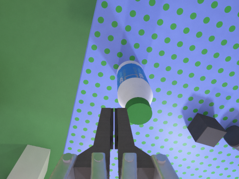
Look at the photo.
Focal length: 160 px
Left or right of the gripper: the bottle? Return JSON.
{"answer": "right"}
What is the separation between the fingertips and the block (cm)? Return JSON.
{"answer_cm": 24.9}
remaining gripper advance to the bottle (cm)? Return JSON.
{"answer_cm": 7.0}
